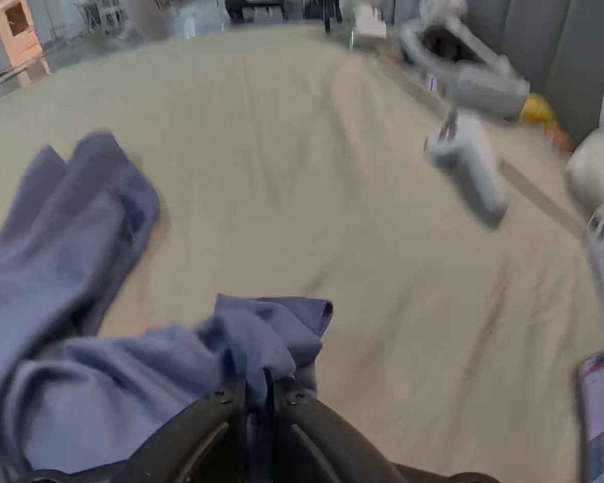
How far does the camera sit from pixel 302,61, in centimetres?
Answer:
47 centimetres.
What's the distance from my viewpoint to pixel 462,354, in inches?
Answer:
7 inches.
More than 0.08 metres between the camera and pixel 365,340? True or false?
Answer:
True.
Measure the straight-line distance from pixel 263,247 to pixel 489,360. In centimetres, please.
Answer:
19 centimetres.
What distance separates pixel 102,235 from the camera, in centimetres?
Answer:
19 centimetres.
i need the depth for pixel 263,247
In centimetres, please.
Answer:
21 centimetres.
